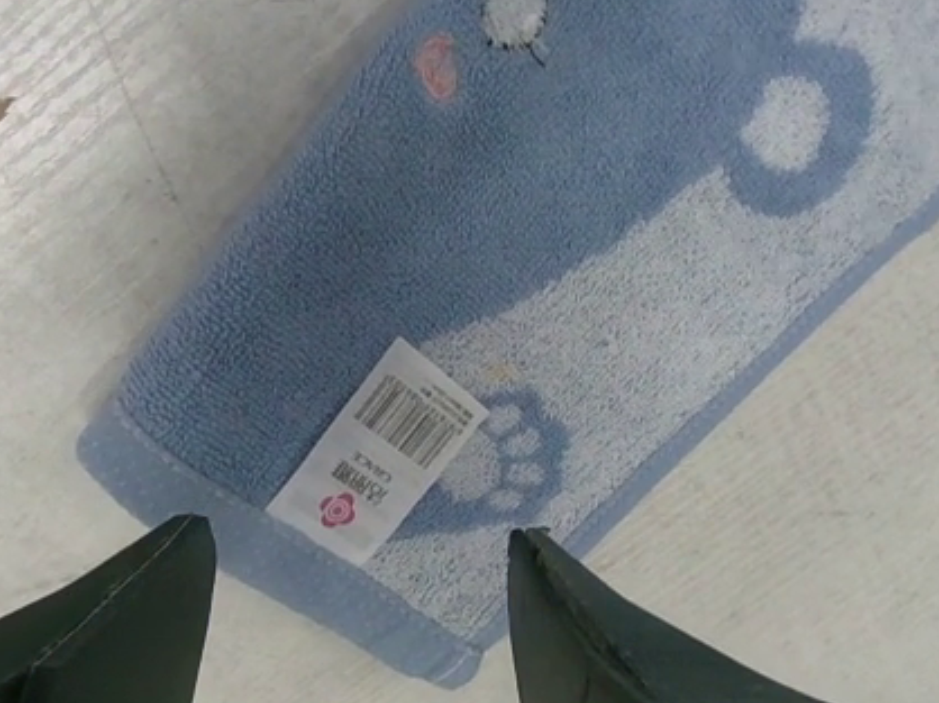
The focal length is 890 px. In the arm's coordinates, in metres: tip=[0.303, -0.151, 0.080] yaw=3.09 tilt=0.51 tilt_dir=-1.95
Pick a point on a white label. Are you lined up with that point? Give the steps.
White label: at (407, 421)
Going straight down, the gripper lands at: (320, 410)
Gap right in the image ≈ 0.021 m
Gap up in the image ≈ -0.005 m
Image right, in the arm's axes = (cos(yaw), sin(yaw)) = (cos(3.09), sin(3.09)) = (-0.999, 0.052)
Image up, in the arm's axes = (-sin(yaw), cos(yaw)) = (-0.052, -0.999)
Move = gap right * image right + gap up * image up = 0.021 * (-0.999, 0.052) + (-0.005) * (-0.052, -0.999) = (-0.021, 0.006) m
Target = tip + move = (0.303, -0.151) + (-0.021, 0.006) = (0.282, -0.145) m
Length of the move = sqrt((-0.021)^2 + 0.006^2) = 0.022 m
Lined up (within 0.02 m)? 0.022 >= 0.02, so no
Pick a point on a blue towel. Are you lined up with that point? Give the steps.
Blue towel: at (643, 138)
Going straight down, the gripper lands at: (320, 410)
Gap right in the image ≈ 0.073 m
Gap up in the image ≈ 0.060 m
Image right, in the arm's axes = (cos(yaw), sin(yaw)) = (cos(3.09), sin(3.09)) = (-0.999, 0.052)
Image up, in the arm's axes = (-sin(yaw), cos(yaw)) = (-0.052, -0.999)
Move = gap right * image right + gap up * image up = 0.073 * (-0.999, 0.052) + 0.060 * (-0.052, -0.999) = (-0.076, -0.056) m
Target = tip + move = (0.303, -0.151) + (-0.076, -0.056) = (0.227, -0.207) m
Length of the move = sqrt((-0.076)^2 + (-0.056)^2) = 0.094 m
Lined up (within 0.02 m)? 0.094 >= 0.02, so no
